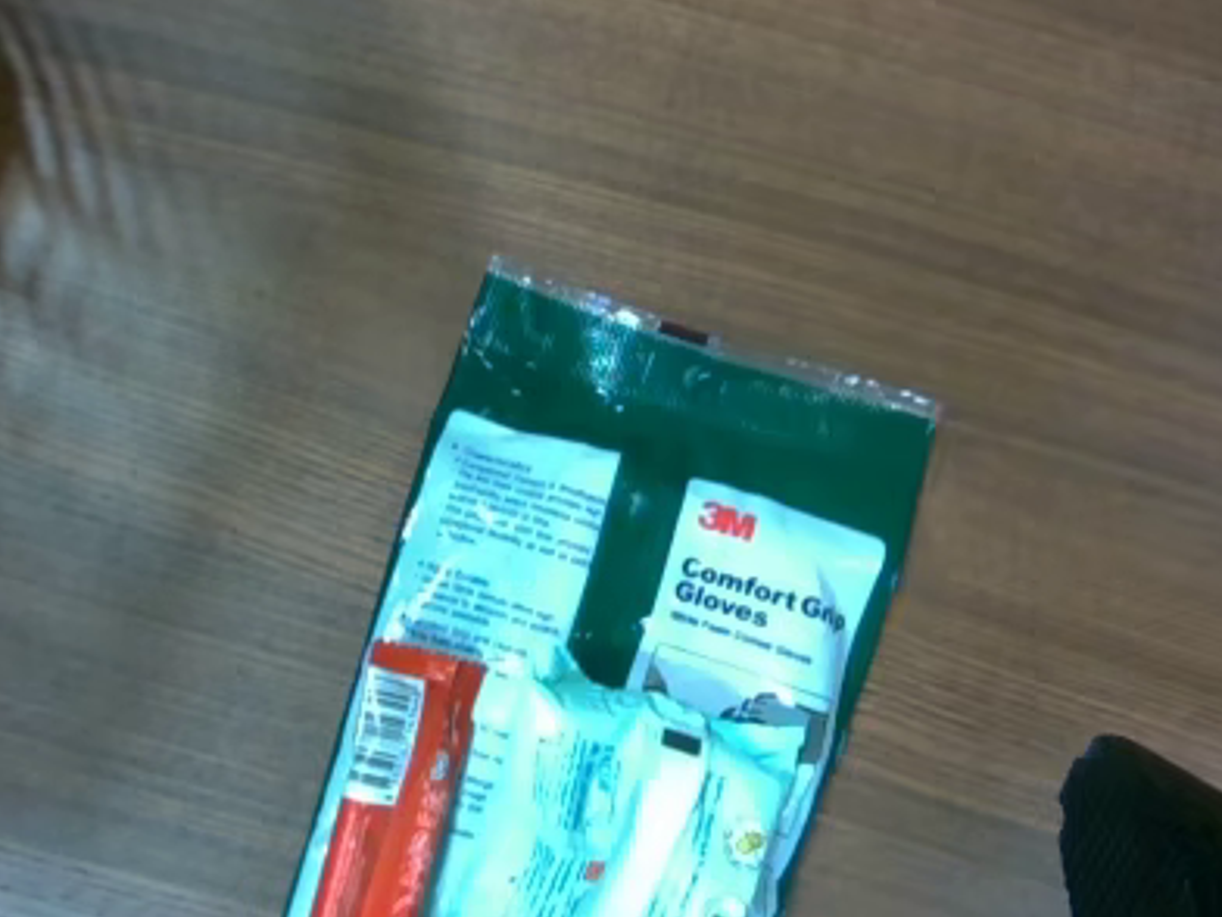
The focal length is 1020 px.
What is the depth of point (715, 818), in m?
0.253
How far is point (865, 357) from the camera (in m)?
0.310
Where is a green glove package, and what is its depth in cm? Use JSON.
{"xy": [665, 506], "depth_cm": 29.6}
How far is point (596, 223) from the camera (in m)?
0.315
